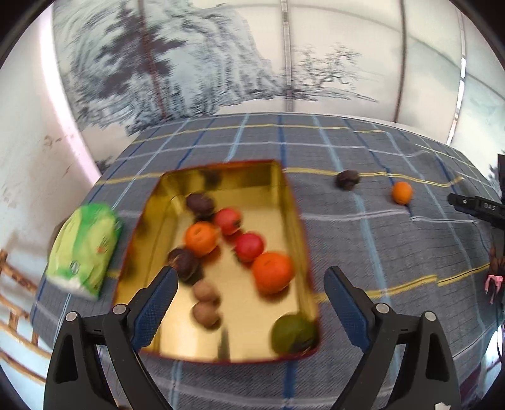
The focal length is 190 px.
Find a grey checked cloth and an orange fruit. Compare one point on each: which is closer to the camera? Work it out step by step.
Grey checked cloth: at (305, 143), depth: about 39.1 cm
Orange fruit: at (272, 268), depth: about 16.4 cm
Comparison: 16.4 < 39.1
Closer: orange fruit
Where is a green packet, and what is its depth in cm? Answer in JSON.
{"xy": [86, 239], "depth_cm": 18.4}
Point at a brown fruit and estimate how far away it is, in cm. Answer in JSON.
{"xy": [205, 313], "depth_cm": 15.1}
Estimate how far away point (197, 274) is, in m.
0.201
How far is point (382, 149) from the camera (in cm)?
36.9
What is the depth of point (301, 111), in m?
0.669
